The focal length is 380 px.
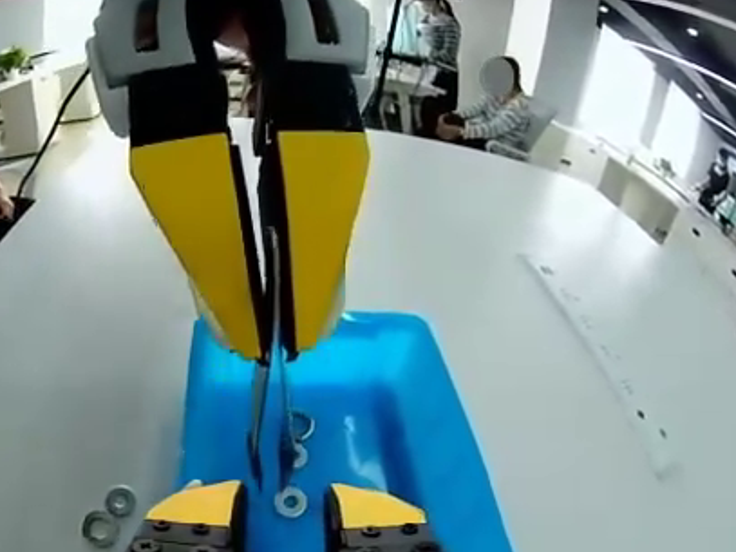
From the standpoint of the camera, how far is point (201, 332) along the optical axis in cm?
16.4

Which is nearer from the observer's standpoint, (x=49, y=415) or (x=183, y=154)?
(x=183, y=154)

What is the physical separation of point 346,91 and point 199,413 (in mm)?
133

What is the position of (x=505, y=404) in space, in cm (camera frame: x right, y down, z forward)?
(9.8, 8.4, 24.2)

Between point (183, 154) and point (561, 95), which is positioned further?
point (561, 95)

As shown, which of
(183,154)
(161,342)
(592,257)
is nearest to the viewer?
(183,154)

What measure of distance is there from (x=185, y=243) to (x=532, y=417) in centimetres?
25.1

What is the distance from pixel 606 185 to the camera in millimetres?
2552

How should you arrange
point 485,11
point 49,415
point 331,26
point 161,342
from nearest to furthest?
1. point 331,26
2. point 49,415
3. point 161,342
4. point 485,11

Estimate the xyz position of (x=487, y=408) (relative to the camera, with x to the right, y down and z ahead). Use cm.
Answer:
(8.2, 8.4, 23.6)

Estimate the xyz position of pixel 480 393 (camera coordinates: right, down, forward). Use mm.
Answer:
(79, 77, 245)

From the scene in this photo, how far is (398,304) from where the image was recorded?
0.301 metres

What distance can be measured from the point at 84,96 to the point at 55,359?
416.0cm

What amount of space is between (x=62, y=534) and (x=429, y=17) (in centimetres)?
227.8

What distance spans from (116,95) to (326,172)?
53 millimetres

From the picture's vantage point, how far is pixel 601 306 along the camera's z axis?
39.0 centimetres

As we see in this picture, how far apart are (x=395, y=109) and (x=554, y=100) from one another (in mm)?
2509

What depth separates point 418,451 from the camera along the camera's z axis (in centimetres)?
18.3

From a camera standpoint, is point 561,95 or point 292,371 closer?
point 292,371

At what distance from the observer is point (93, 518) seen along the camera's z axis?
11.5 cm

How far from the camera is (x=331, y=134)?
79 millimetres

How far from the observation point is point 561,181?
842 millimetres

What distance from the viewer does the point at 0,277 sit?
0.214 meters
